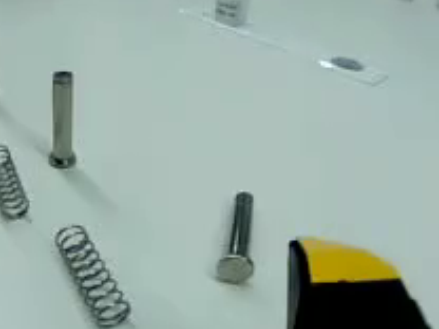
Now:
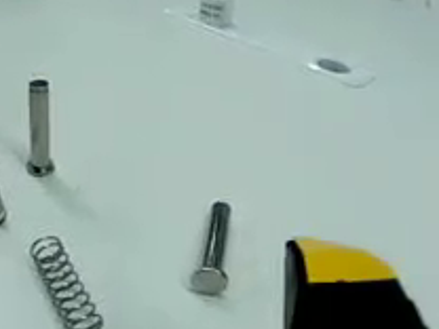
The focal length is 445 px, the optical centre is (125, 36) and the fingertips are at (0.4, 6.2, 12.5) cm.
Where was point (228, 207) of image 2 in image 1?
[251, 197]
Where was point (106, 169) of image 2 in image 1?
[126, 163]
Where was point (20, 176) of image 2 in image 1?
[42, 168]
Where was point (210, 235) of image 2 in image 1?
[234, 224]
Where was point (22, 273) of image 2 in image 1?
[46, 262]
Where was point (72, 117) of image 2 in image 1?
[93, 112]
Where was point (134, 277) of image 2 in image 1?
[157, 266]
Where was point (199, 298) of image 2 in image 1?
[223, 286]
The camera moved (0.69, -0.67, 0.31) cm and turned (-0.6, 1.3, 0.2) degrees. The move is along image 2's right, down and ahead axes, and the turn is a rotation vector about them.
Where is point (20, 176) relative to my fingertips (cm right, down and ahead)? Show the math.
Match in image 1: (42, 168)
Lens distortion: too large to triangulate
Depth ~ 24.8 cm
Right of the camera ~ -6.2 cm
Down from the camera ~ 8.3 cm
Offset = (right, down, depth) - fingertips = (-6.2, 8.3, 24.8) - (0.4, 6.2, 12.5) = (-6.6, 2.1, 12.3) cm
If I closed now, would that point be between the fingertips? no
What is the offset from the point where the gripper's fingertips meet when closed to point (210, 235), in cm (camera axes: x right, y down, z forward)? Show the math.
Match in image 1: (234, 224)
Lens distortion: large, but it has little effect on this depth
Corrected for the turn = (234, 224) rotated by (0.6, -1.3, -0.2) degrees = (224, 217)
Parallax in y = 217 - 235 = -18 px
Pixels from centre = 217 - 36 = 181 px
Depth = (focal length * move down - pixels from centre * move ahead) / parallax = (445 * (-0.67) - 181 * 0.31) / (-18) = (-298.15 - 56.11) / (-18) = -354.26 / (-18) = 19.7 cm
Right of the camera ~ 4.1 cm
Down from the camera ~ 9.6 cm
Offset = (right, down, depth) - fingertips = (4.1, 9.6, 19.7) - (0.4, 6.2, 12.5) = (3.7, 3.4, 7.2) cm
If I closed now, would that point be between the fingertips? no
